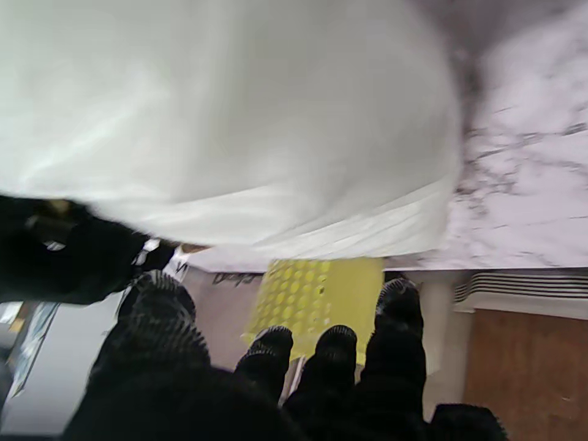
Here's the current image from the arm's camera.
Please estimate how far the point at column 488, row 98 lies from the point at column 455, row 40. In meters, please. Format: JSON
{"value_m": 0.051}
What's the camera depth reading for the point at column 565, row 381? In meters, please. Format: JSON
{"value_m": 0.401}
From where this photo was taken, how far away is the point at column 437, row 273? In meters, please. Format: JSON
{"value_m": 0.576}
